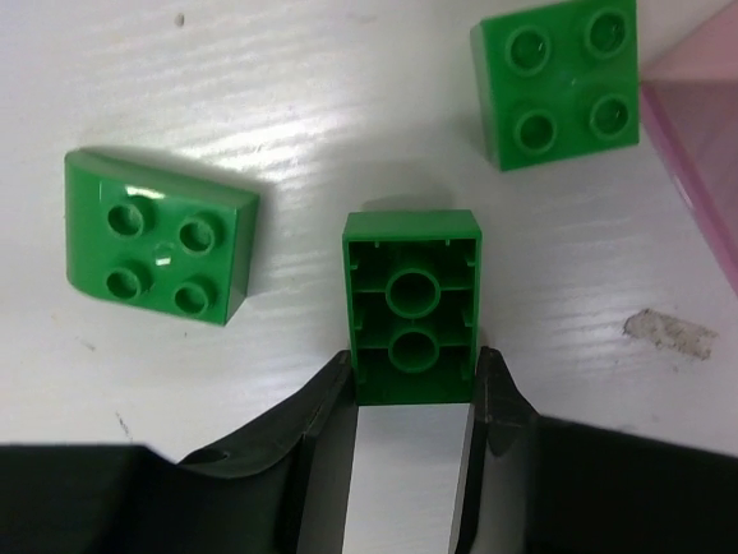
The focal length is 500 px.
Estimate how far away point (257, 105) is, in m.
0.12
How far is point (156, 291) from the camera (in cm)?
12.5
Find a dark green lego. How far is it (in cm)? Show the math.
Pixel: (413, 300)
Opposite edges: (412, 212), (412, 402)
Span in the image = 402 - 212 = 190 px
Actual span: about 4.9 cm
Distance = focal length * actual span / span in the image = 500 * 4.9 / 190 = 12.9 cm
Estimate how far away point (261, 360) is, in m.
0.15
